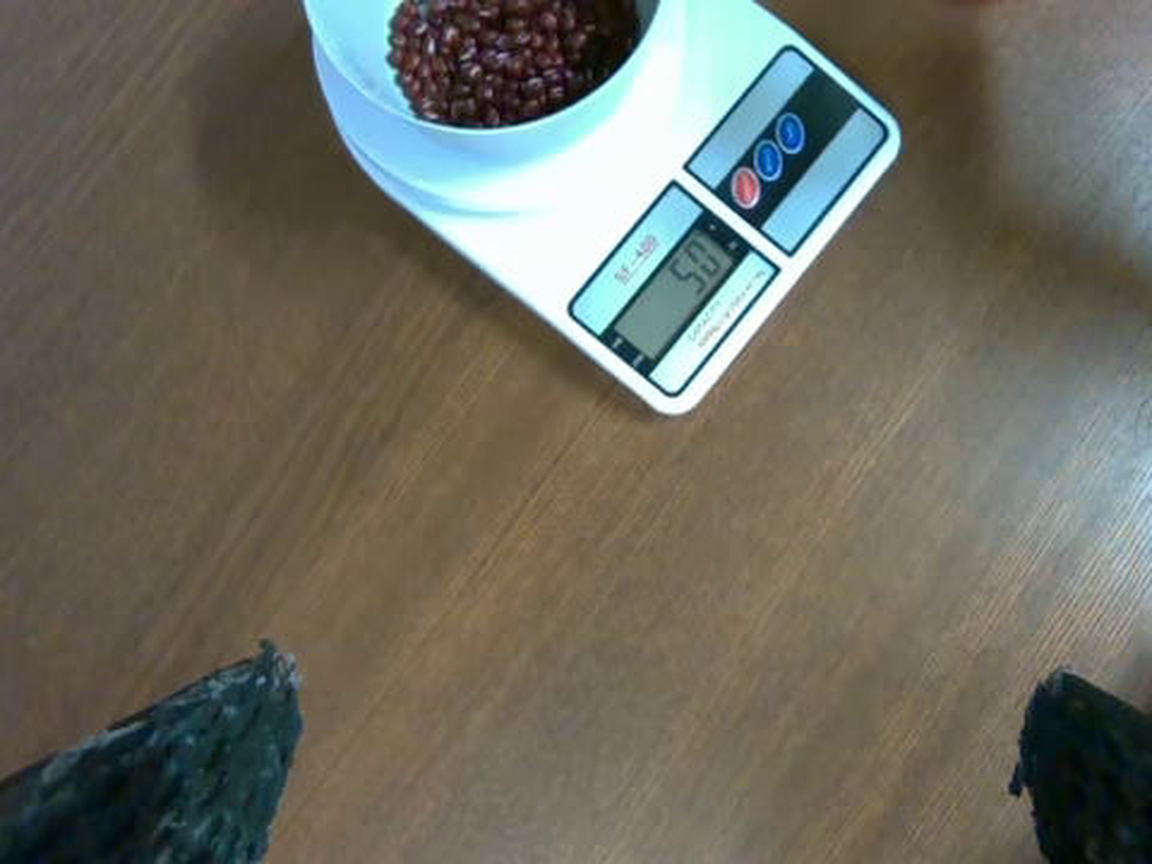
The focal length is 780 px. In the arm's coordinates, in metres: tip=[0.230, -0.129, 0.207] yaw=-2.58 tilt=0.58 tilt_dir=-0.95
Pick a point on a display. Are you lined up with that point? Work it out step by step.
Display: pixel (697, 272)
Spot straight below the gripper: (690, 584)
Offset right in the picture ~ 0.001 m
Offset up in the picture ~ 0.122 m
Picture right, in the arm's axes = (cos(yaw), sin(yaw)) = (cos(-2.58), sin(-2.58)) = (-0.846, -0.533)
Picture up, in the arm's axes = (-sin(yaw), cos(yaw)) = (0.533, -0.846)
Move = offset right * picture right + offset up * picture up = 0.001 * (-0.846, -0.533) + 0.122 * (0.533, -0.846) = (0.064, -0.104) m
Target = tip + move = (0.230, -0.129) + (0.064, -0.104) = (0.294, -0.233) m
Distance to move = sqrt(0.064**2 + (-0.104)**2) = 0.122 m
Lined up (within 0.02 m)? 0.122 >= 0.02, so no
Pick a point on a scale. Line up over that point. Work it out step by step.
Scale: pixel (654, 226)
Spot straight below the gripper: (690, 584)
Offset right in the picture ~ -0.016 m
Offset up in the picture ~ 0.139 m
Picture right, in the arm's axes = (cos(yaw), sin(yaw)) = (cos(-2.58), sin(-2.58)) = (-0.846, -0.533)
Picture up, in the arm's axes = (-sin(yaw), cos(yaw)) = (0.533, -0.846)
Move = offset right * picture right + offset up * picture up = -0.016 * (-0.846, -0.533) + 0.139 * (0.533, -0.846) = (0.088, -0.109) m
Target = tip + move = (0.230, -0.129) + (0.088, -0.109) = (0.318, -0.238) m
Distance to move = sqrt(0.088**2 + (-0.109)**2) = 0.140 m
Lined up before moving (within 0.02 m)? 0.140 >= 0.02, so no
